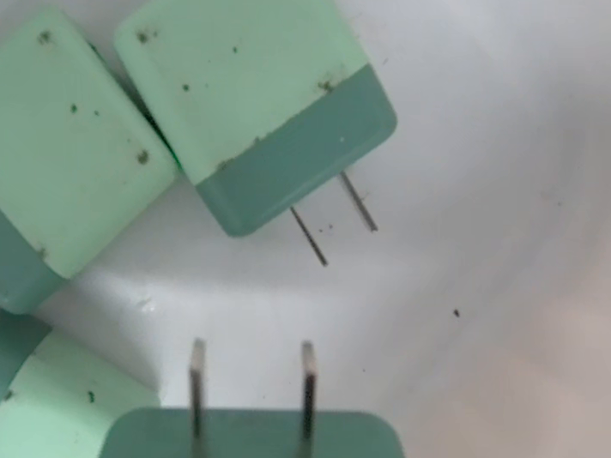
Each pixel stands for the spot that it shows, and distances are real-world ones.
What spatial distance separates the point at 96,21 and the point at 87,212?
46 millimetres

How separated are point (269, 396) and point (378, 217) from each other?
0.051m

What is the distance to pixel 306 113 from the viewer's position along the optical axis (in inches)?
4.40

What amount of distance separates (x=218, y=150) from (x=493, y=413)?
0.080 metres

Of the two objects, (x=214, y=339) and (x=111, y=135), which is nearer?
(x=111, y=135)

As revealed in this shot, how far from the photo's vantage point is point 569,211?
14.3 centimetres

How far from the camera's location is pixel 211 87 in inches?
4.31

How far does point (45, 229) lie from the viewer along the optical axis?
10.9cm

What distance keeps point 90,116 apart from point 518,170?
0.325ft

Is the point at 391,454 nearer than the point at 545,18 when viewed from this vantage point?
Yes

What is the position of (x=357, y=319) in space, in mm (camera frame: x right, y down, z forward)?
(12, 22, 146)

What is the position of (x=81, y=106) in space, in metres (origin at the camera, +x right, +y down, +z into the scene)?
(-0.043, -0.022, 0.108)

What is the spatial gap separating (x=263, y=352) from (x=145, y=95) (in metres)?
0.067

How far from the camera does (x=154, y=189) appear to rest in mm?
113

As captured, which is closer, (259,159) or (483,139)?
(259,159)

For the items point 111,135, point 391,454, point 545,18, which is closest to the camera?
point 391,454

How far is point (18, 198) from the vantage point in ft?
0.352

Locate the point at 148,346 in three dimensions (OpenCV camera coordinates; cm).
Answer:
(-4.0, 2.8, 14.1)

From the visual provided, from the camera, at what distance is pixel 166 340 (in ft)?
0.463

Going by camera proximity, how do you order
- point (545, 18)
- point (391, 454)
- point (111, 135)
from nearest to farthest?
point (391, 454)
point (111, 135)
point (545, 18)

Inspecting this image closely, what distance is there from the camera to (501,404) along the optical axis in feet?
0.423

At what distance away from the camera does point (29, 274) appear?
110mm

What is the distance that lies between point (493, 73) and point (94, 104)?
0.091 m
